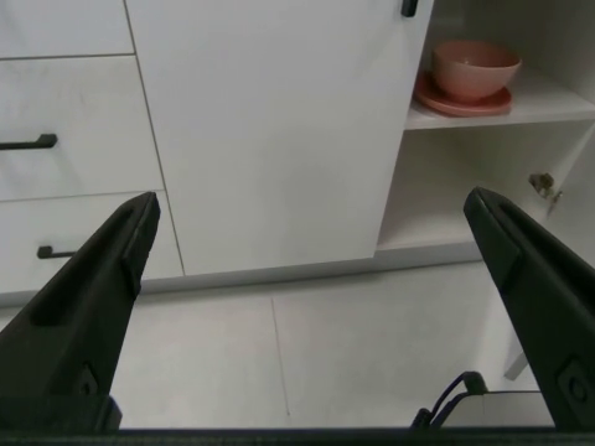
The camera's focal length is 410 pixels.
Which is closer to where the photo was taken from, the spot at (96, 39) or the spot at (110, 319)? spot at (110, 319)
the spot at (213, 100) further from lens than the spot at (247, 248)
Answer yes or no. No
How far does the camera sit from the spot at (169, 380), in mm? 696
